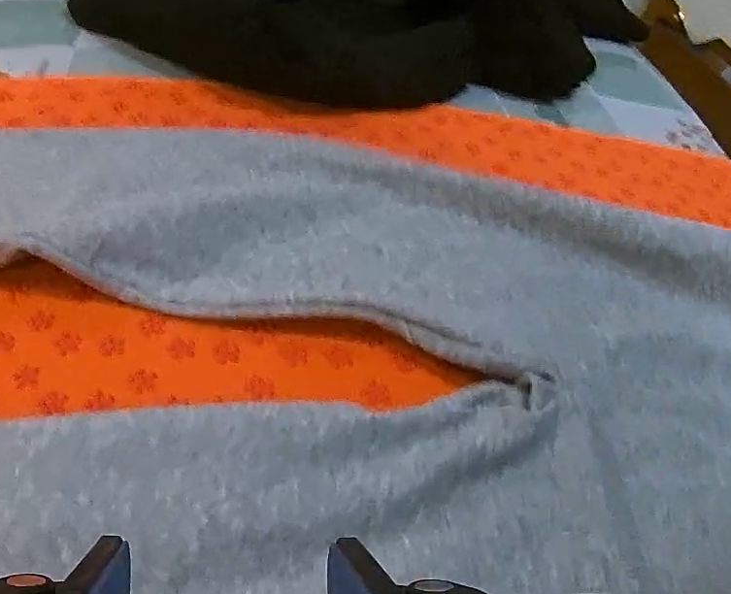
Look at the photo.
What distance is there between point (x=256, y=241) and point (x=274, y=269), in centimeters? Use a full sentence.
Taking depth into account, point (x=256, y=241) and point (x=274, y=269) are 1.7 centimeters apart.
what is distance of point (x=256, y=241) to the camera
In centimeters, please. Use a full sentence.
Point (x=256, y=241) lies at roughly 32.3 centimeters from the camera.
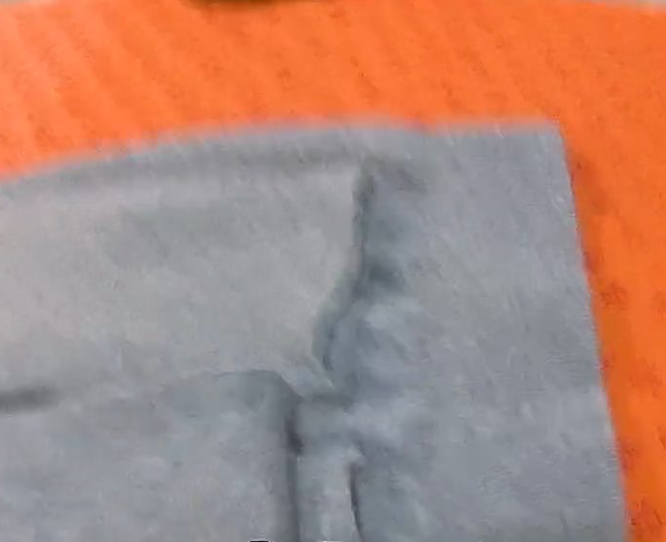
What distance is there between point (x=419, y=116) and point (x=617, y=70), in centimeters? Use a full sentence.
Taking depth into account, point (x=419, y=116) and point (x=617, y=70) are 9.7 centimeters apart.
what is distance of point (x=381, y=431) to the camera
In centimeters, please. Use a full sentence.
Point (x=381, y=431) lies at roughly 20.8 centimeters from the camera.
